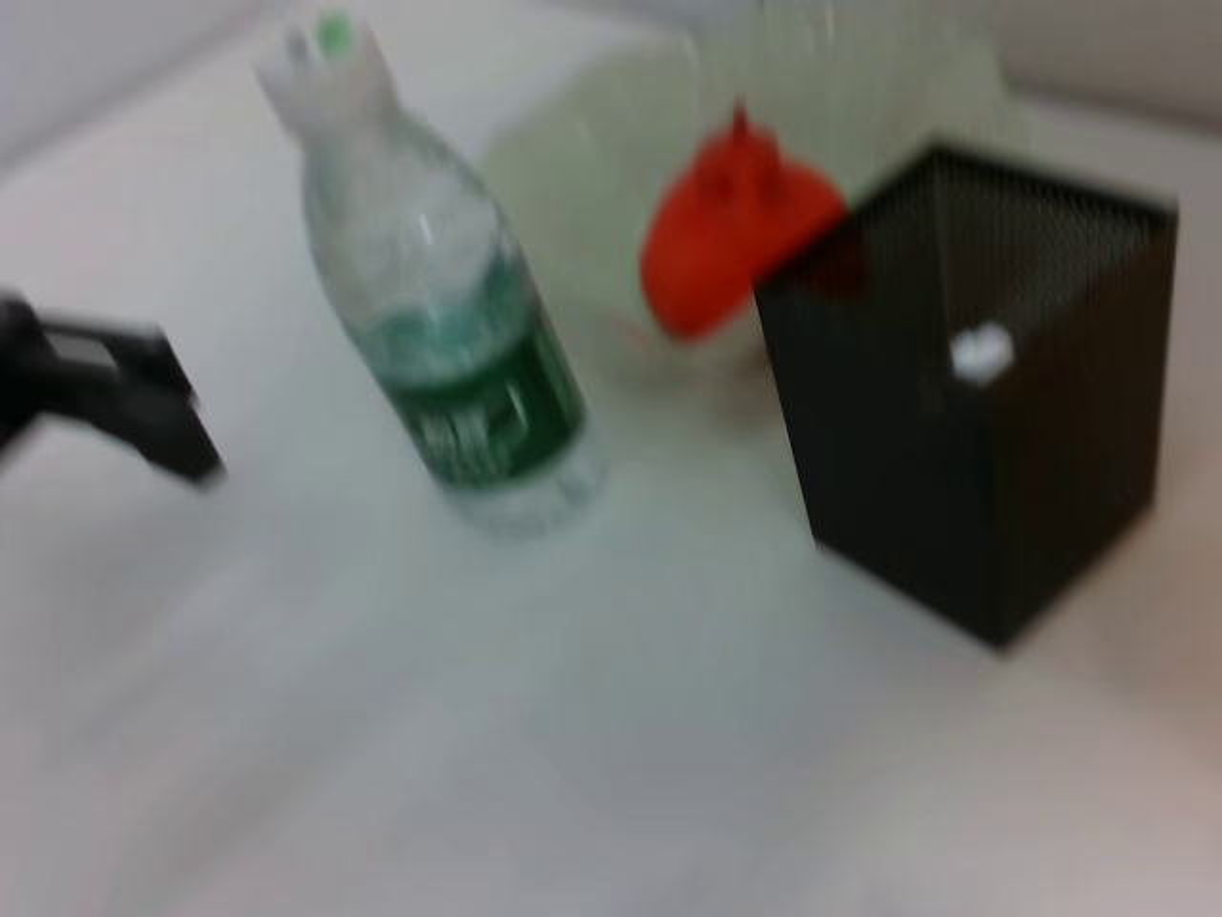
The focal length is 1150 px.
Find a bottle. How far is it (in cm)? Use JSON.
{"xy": [449, 344], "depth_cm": 34.3}
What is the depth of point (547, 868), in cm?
31.7
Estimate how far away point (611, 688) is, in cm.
35.2
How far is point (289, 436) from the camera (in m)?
0.488
